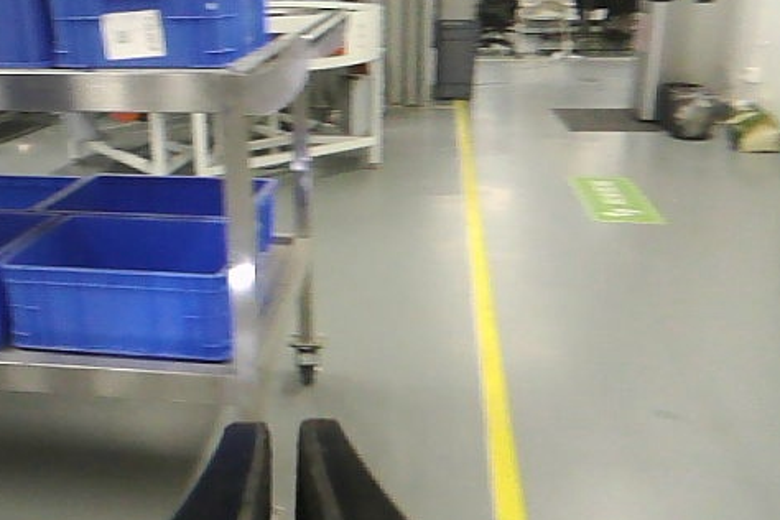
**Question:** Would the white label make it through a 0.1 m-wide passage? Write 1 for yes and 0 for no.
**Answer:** 1

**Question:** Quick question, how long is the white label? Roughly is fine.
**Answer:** approximately 0.1 m

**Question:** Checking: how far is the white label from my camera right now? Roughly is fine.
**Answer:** approximately 1.4 m

